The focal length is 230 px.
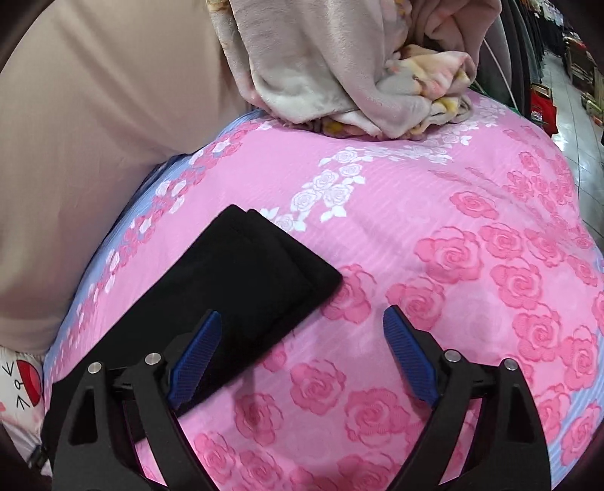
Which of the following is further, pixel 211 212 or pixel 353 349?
pixel 211 212

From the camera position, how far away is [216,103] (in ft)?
1.229

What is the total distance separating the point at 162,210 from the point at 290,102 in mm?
273

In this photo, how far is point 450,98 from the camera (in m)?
0.236

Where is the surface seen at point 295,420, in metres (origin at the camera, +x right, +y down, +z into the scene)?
(-0.003, 0.094, 0.099)

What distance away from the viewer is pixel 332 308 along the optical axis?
132mm

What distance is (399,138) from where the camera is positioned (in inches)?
10.49

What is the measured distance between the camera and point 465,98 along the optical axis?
0.785ft

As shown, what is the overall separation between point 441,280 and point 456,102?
307 millimetres

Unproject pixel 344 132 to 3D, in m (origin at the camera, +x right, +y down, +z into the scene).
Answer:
(0.059, -0.156, 0.287)

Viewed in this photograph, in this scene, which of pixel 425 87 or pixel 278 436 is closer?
pixel 278 436

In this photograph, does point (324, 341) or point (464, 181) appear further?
point (464, 181)

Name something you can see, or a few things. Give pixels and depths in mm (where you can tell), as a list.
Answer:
- pink rose-patterned bedspread (453, 234): 120 mm
- pants (257, 272)

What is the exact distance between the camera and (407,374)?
80mm

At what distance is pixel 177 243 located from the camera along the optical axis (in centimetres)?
25.6

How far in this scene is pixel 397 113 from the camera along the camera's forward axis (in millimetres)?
233

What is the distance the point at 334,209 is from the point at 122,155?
444 mm

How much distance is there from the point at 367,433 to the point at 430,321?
6.4cm
